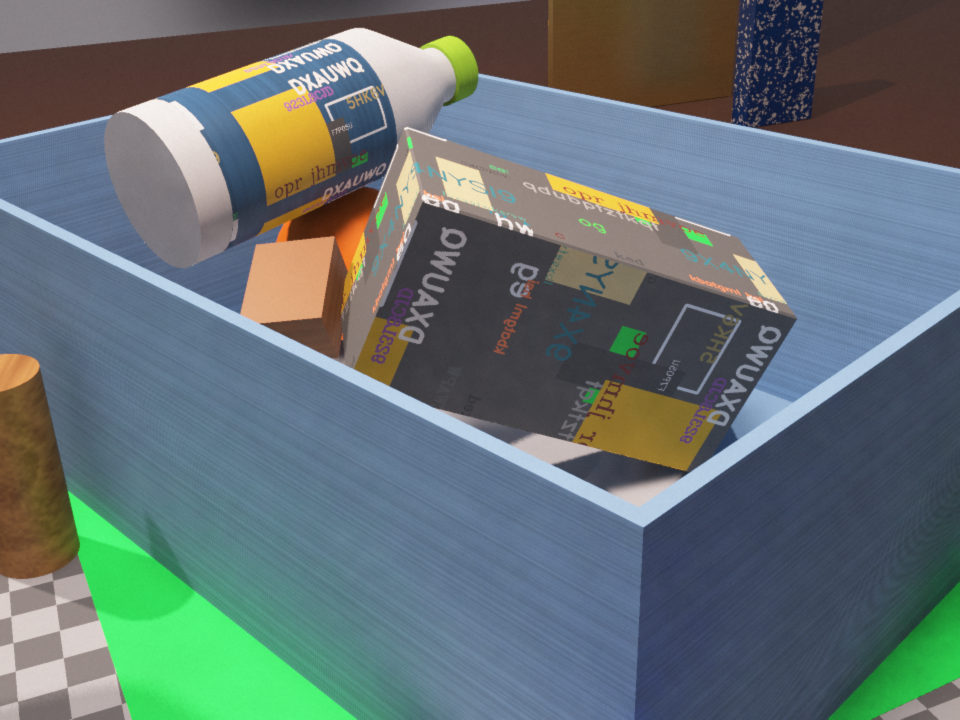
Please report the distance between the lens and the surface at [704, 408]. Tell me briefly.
I'd say 41 centimetres.
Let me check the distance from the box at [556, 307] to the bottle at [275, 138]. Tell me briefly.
I'd say 14 centimetres.
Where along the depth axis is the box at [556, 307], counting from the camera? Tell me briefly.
Roughly 37 centimetres from the viewpoint.
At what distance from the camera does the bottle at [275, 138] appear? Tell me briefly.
About 44 centimetres.
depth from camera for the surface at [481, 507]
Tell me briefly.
26 centimetres.
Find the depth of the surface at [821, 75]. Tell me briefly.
Maybe 370 centimetres.
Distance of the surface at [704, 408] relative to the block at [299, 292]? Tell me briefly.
Roughly 15 centimetres in a straight line.
